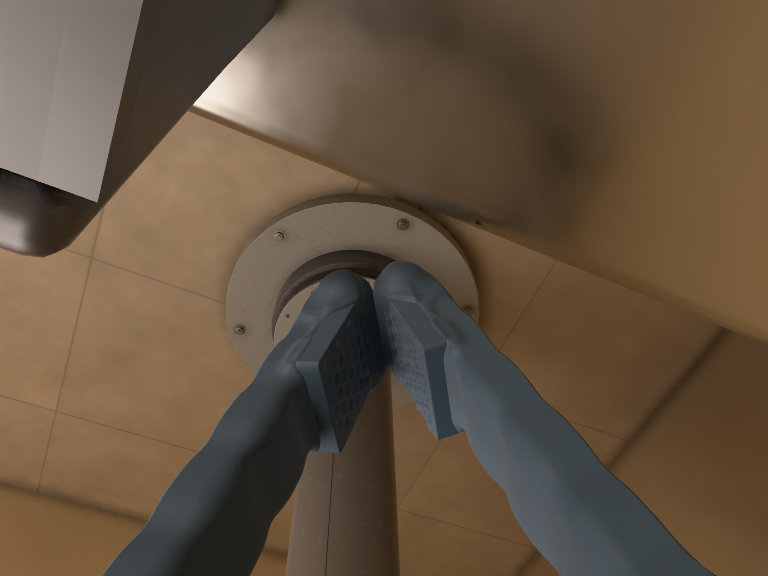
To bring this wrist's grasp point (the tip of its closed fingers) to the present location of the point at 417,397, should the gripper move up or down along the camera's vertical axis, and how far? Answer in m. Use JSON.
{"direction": "down", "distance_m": 0.019}

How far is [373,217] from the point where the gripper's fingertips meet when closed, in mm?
1071

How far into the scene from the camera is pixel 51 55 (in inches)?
4.60

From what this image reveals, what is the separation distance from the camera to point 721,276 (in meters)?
0.469

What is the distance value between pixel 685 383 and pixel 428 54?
1.363 metres

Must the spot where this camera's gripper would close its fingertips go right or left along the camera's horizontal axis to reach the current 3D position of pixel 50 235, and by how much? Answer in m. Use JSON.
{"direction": "left", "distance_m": 0.077}

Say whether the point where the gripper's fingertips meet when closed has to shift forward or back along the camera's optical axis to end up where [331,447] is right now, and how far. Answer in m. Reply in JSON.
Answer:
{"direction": "back", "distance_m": 0.031}

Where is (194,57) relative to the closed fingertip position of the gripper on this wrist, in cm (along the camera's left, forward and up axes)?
(5.2, 0.2, 7.3)

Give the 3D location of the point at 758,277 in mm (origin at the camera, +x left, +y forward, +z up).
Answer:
(-277, 470, 8)

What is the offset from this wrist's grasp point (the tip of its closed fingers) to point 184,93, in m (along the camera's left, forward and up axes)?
(0.057, 0.007, 0.064)

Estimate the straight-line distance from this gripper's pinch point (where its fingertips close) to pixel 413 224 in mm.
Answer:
1080

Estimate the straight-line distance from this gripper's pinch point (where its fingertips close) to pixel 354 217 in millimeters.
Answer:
1072

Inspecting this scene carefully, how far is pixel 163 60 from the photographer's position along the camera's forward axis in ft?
0.472

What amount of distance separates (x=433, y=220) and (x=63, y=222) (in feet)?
3.795

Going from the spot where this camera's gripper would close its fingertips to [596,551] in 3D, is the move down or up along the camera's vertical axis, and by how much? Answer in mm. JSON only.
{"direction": "down", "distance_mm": 28}

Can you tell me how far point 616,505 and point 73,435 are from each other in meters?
1.715

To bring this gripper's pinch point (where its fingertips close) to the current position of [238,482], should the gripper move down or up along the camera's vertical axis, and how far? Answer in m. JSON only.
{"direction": "down", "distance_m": 0.026}

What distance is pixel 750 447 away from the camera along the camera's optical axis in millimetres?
1273

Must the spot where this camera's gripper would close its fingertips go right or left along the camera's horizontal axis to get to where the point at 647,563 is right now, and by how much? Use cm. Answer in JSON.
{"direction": "right", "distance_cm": 3.5}

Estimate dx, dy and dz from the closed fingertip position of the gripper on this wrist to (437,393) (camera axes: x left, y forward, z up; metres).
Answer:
(-0.013, -0.038, -0.015)
